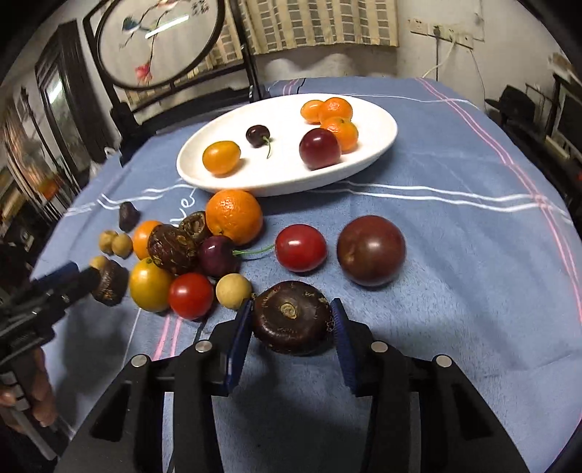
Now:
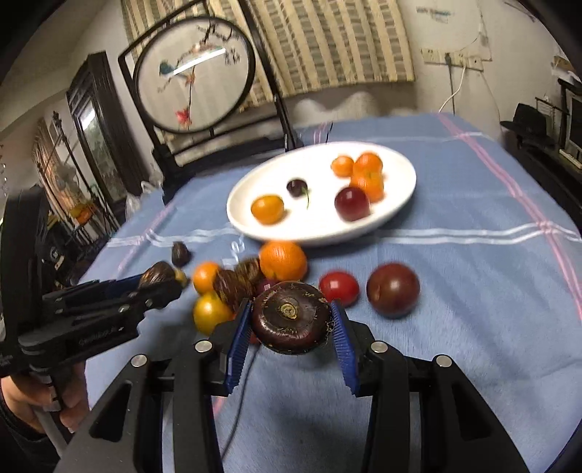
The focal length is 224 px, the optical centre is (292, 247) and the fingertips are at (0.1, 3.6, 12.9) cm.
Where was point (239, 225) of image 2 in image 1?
[188, 177]
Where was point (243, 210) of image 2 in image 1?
[195, 161]
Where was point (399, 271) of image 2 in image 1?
[378, 232]
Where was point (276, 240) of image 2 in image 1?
[226, 189]
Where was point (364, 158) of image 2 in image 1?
[336, 102]
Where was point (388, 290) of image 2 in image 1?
[365, 254]
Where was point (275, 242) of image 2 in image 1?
[224, 191]
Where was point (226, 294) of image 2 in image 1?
[160, 257]
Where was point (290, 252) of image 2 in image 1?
[241, 203]
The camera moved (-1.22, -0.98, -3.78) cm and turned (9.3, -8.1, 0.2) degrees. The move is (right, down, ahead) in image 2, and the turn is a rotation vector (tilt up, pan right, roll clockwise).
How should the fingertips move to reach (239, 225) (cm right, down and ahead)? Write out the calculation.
Match in image 1: (188, 177)
Lens distortion: too large to triangulate
Estimated depth ≈ 24.1 cm
Right of the camera = (x − centre x) × depth ÷ focal length = (239 − 292) × 24.1 ÷ 224 = -5.7 cm
Down from the camera = (y − centre y) × depth ÷ focal length = (225 − 247) × 24.1 ÷ 224 = -2.4 cm
From the fingertips = (right, down, depth) − fingertips = (-5.7, -2.4, 24.1) − (0.1, 3.6, 12.9) = (-5.8, -6.0, 11.2) cm
Would the fingertips close on that exact spot? no
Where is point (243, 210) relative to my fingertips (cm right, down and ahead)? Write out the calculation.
Match in image 1: (195, 161)
Lens distortion: too large to triangulate
Estimated depth ≈ 30.3 cm
Right of the camera ≈ -6.8 cm
Down from the camera ≈ -5.1 cm
From the fingertips = (right, down, depth) − fingertips = (-6.8, -5.1, 30.3) − (0.1, 3.6, 12.9) = (-6.9, -8.7, 17.4) cm
Would the fingertips close on that exact spot? no
